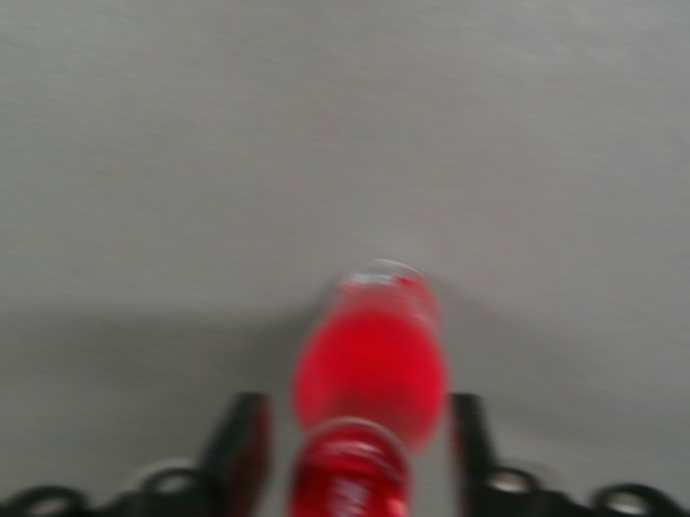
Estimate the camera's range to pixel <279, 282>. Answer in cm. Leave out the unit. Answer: 33.6
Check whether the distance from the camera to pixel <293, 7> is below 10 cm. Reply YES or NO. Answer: NO
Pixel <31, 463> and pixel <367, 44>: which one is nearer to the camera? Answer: pixel <367, 44>
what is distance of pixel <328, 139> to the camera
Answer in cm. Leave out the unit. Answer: 32.2
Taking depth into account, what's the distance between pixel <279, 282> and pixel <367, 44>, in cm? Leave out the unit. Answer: 12.7
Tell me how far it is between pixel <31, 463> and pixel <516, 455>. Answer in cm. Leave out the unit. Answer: 25.6
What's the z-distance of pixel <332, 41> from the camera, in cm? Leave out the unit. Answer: 31.3
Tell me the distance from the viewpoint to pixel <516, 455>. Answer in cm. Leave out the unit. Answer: 34.1
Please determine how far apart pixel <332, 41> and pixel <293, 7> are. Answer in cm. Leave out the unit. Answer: 2.5
